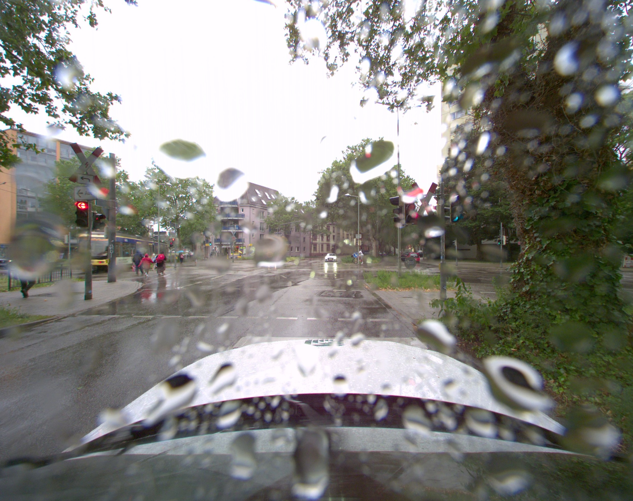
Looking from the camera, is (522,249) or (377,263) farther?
(522,249)

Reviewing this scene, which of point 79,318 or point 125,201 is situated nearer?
point 79,318

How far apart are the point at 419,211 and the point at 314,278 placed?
6993 mm

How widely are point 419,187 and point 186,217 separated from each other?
35461mm

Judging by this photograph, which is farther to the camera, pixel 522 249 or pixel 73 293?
pixel 522 249

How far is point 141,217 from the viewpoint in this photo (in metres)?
30.5

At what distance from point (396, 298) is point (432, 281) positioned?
11.6ft

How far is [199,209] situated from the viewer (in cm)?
3878

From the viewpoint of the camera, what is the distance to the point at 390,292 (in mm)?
8365

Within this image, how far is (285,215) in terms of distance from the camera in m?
51.9

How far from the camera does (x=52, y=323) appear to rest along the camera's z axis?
519cm

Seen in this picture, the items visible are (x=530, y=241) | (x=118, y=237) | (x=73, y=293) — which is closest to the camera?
(x=118, y=237)

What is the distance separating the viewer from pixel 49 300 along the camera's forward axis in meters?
7.74

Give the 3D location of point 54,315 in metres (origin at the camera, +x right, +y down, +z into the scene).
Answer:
(-6.42, 1.58, 5.70)

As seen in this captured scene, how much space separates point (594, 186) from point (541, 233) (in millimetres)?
6245

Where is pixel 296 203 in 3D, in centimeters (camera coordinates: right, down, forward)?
(-583, -1066, 5573)

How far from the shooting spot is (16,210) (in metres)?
41.5

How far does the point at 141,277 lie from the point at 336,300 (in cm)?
1851

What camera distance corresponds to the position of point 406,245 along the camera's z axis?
7.28 meters

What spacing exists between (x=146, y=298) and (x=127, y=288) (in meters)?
5.22

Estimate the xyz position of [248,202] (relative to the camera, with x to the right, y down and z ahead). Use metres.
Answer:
(-16.39, -10.41, 53.45)

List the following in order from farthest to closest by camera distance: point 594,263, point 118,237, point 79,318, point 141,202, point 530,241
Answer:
1. point 530,241
2. point 141,202
3. point 594,263
4. point 118,237
5. point 79,318

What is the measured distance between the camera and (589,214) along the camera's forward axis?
21992mm
